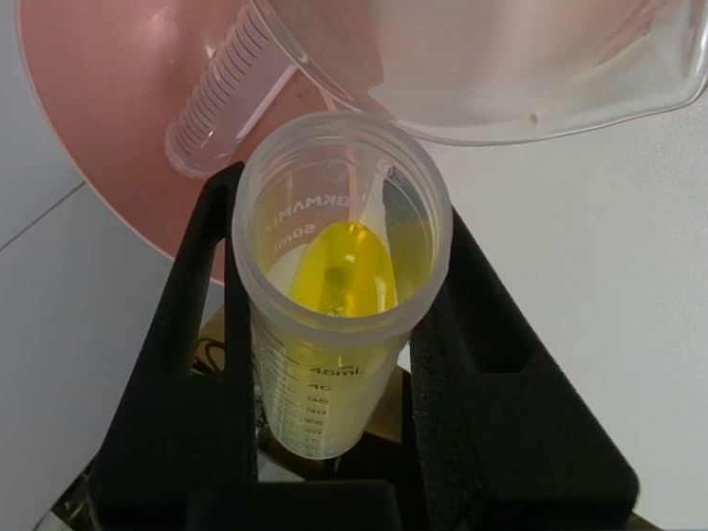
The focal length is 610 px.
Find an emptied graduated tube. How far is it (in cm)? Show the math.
Position in the image: (250, 70)
Opposite edges: (199, 79), (259, 116)
Size in pixels = √((259 − 199)² + (116 − 79)²) = 70 px
True size ≈ 2.7 cm
Depth = focal length × true size / size in pixels = 610 × 2.7 / 70 = 23.5 cm
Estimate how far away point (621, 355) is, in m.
0.27
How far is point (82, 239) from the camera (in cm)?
46.8
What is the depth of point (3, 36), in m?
0.31
